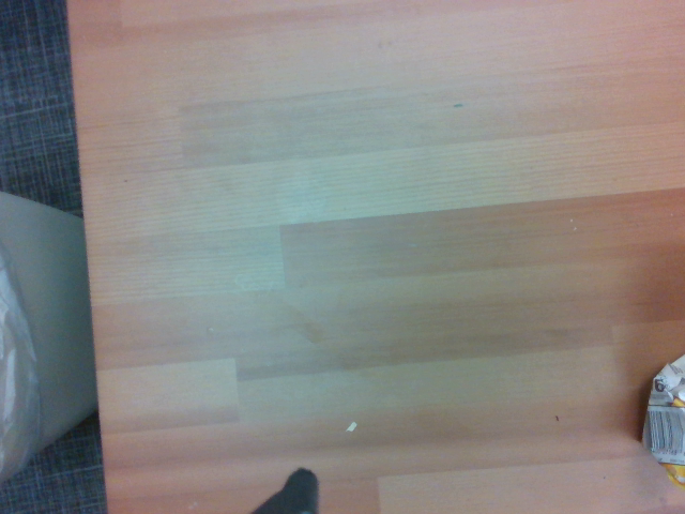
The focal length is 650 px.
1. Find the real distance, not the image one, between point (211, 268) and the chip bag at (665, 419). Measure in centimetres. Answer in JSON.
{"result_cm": 30.5}
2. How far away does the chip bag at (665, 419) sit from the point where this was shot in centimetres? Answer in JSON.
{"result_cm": 40.7}
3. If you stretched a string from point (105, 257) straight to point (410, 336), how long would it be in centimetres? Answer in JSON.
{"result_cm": 21.1}
